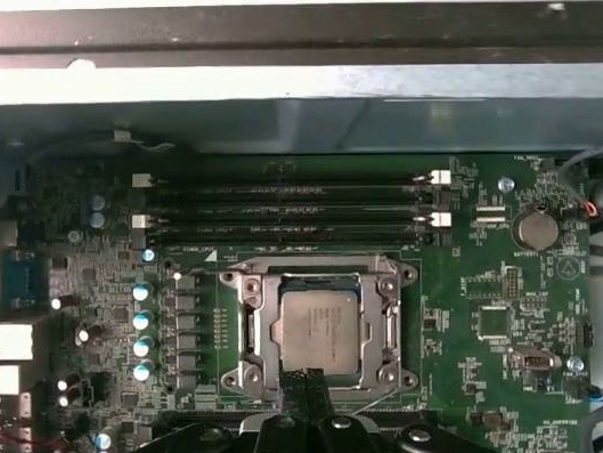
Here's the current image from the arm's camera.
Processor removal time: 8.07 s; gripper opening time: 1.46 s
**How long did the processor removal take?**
8.07 s

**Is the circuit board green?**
Yes, the circuit board is green.

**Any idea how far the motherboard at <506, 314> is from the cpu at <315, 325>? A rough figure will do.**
Around 10cm.

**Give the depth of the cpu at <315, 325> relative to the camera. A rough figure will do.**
Maybe 23cm.

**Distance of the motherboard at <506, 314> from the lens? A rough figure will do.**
I'd estimate 24cm.

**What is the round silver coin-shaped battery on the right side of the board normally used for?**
It keeps the computer's clock and basic settings powered when the machine is off.

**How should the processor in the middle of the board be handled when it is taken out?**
Hold it gently by its edges, and avoid touching the contacts on its underside.

